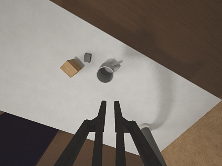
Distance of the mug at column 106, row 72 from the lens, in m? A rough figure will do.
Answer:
Approx. 0.42 metres.
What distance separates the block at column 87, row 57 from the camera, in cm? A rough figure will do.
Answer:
Approx. 38 centimetres.
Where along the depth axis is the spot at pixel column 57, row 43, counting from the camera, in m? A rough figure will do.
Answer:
Approx. 0.37 metres.
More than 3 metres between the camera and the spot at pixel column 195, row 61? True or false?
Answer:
False.
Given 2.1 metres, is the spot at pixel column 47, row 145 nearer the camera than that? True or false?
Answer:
True.
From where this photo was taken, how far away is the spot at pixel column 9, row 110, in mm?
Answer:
Approx. 513 millimetres.
